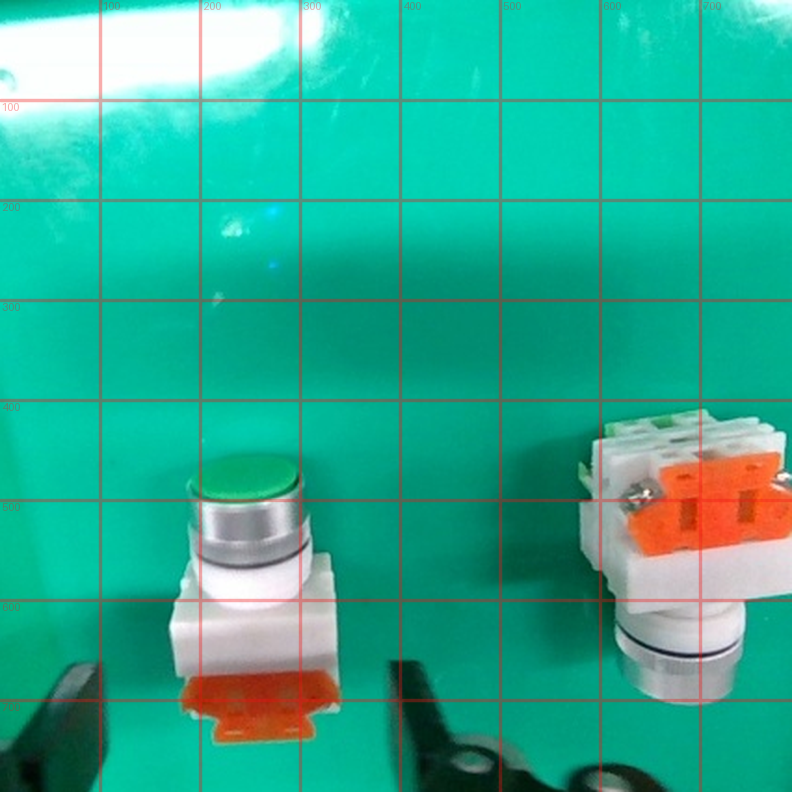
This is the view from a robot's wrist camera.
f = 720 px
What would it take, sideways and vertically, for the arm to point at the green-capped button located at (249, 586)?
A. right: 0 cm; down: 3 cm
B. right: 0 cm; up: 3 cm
B.
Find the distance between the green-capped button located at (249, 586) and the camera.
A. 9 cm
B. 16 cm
B.
